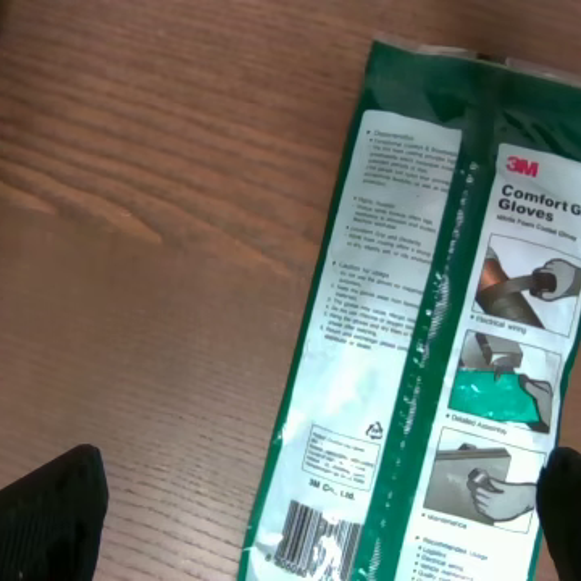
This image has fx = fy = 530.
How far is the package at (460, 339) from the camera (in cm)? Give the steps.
True size ≈ 13.0 cm
Opposite edges: (308, 304), (572, 365)
Apparent size = √((572 − 308)² + (365 − 304)²) = 271 px
Depth = focal length × true size ÷ apparent size = 530 × 13.0 ÷ 271 = 25.4 cm
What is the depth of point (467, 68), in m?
0.268
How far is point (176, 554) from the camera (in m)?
0.262
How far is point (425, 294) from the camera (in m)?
0.250
